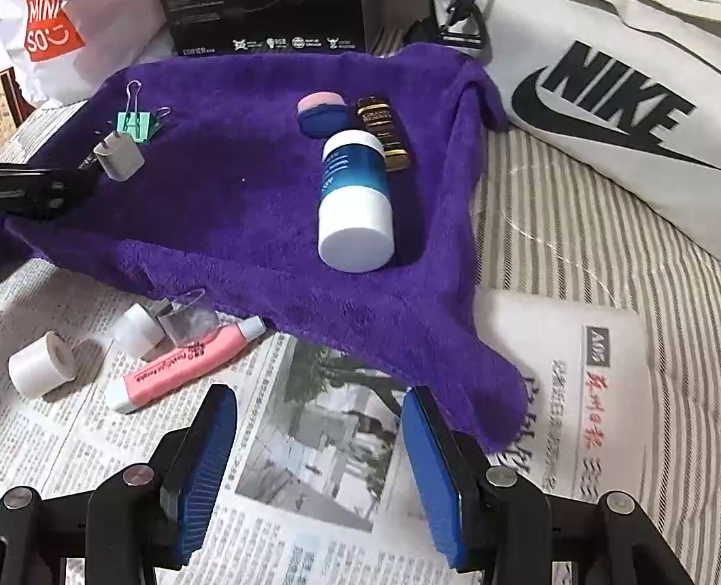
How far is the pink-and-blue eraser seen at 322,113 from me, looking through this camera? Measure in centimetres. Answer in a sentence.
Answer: The camera is separated from the pink-and-blue eraser seen at 322,113 by 26.4 cm.
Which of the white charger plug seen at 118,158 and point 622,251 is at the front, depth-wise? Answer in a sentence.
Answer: From the camera's viewpoint, the closer of the white charger plug seen at 118,158 and point 622,251 is point 622,251.
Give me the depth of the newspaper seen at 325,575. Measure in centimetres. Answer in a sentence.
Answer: The newspaper seen at 325,575 appears at a camera distance of 13.8 cm.
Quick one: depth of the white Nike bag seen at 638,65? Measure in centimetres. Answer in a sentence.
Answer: The distance from the camera to the white Nike bag seen at 638,65 is 17.2 cm.
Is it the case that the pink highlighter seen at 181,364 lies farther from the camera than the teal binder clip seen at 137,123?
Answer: no
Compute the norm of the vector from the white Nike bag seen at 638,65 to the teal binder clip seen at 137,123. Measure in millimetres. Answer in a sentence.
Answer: Going straight from the white Nike bag seen at 638,65 to the teal binder clip seen at 137,123 covers 362 mm.
